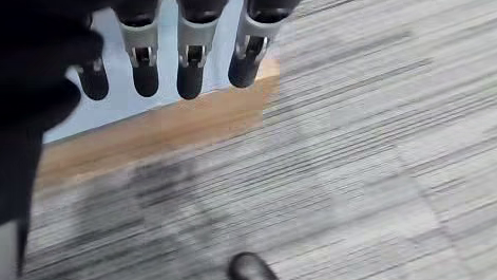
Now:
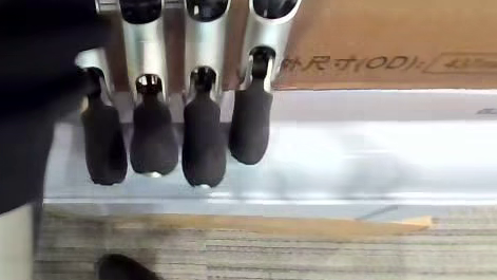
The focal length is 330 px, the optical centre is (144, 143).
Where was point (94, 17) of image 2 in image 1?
on the gripper
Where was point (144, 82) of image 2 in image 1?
moved
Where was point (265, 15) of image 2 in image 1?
on the gripper
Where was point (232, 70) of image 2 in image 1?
moved
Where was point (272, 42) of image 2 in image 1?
moved
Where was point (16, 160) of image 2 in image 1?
on the gripper
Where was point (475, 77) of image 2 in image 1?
out of view
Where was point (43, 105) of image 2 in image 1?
on the gripper
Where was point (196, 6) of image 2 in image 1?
on the gripper
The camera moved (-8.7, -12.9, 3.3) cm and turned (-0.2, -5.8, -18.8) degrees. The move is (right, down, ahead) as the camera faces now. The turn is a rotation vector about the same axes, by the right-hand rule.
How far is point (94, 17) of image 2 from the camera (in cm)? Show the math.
Same point in image 1: it moves with the camera, so can't triangulate
Estimated depth ≈ 6.2 cm
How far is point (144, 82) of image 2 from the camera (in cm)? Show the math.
Same point in image 1: it moved, so can't triangulate
Estimated depth ≈ 10.8 cm
